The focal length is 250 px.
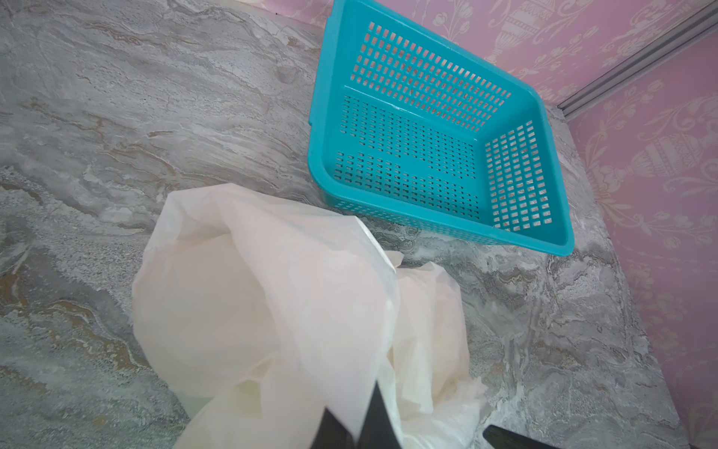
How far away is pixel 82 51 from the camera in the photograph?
280mm

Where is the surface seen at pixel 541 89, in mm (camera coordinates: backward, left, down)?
(-645, -475, -315)

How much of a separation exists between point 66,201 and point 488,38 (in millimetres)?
681

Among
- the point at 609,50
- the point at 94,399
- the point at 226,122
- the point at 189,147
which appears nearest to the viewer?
the point at 94,399

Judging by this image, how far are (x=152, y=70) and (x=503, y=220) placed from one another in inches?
20.82

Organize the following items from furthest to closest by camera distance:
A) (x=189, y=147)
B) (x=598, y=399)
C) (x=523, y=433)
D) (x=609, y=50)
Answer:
1. (x=609, y=50)
2. (x=598, y=399)
3. (x=523, y=433)
4. (x=189, y=147)

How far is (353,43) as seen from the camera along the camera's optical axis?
35.8cm

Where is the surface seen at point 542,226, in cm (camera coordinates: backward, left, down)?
(-36.3, -26.9, 0.9)

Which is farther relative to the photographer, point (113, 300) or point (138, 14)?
point (138, 14)

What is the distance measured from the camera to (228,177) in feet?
0.97

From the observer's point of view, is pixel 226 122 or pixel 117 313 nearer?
pixel 117 313

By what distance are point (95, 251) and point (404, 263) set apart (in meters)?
0.33

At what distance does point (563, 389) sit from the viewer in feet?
1.27

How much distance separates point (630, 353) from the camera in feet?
1.55

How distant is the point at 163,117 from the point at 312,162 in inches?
8.01

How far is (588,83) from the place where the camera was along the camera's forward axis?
63.7 centimetres

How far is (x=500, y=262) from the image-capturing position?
421mm

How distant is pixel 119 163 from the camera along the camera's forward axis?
0.853ft

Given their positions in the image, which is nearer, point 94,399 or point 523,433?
point 94,399

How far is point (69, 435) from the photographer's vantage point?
19.3cm

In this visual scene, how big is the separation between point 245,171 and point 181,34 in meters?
0.20

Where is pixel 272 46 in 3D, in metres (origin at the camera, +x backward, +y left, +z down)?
(-0.380, 0.127, -0.246)

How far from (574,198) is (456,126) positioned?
340 millimetres
